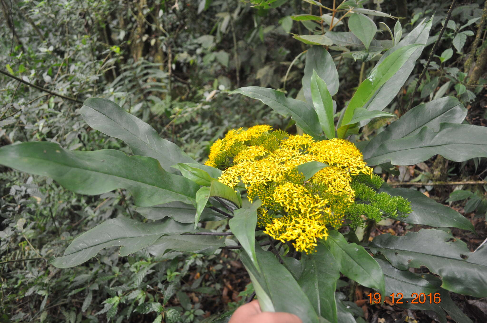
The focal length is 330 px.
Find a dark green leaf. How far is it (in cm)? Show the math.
Position in the image: (117, 237)
Edges: (49, 261), (190, 225)
Span in pixels = sqrt((190 - 49)**2 + (261 - 225)**2) = 146 px
Actual span ~ 12.7 cm
Depth = focal length * actual span / span in pixels = 330 * 12.7 / 146 = 28.7 cm
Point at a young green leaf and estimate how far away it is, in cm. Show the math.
Position in the image: (376, 83)
Edges: (337, 131), (413, 44)
Span in pixels = sqrt((413 - 337)**2 + (131 - 44)**2) = 116 px
Actual span ~ 10.8 cm
Depth = focal length * actual span / span in pixels = 330 * 10.8 / 116 = 30.7 cm
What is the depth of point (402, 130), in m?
0.336
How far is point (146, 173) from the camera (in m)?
0.280
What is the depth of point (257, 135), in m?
0.328
